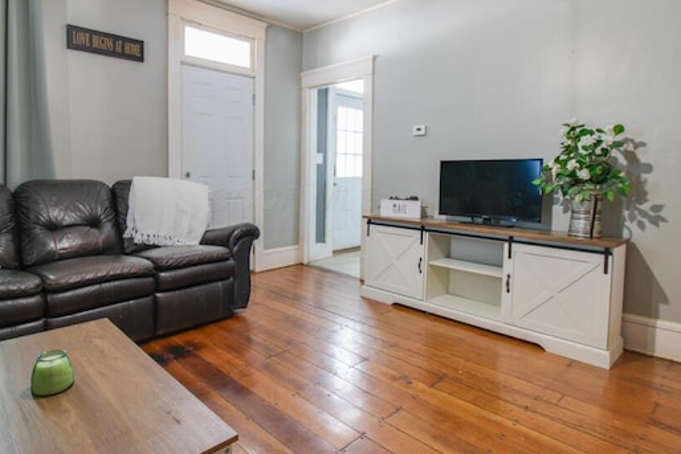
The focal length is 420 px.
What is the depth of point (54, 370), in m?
1.286
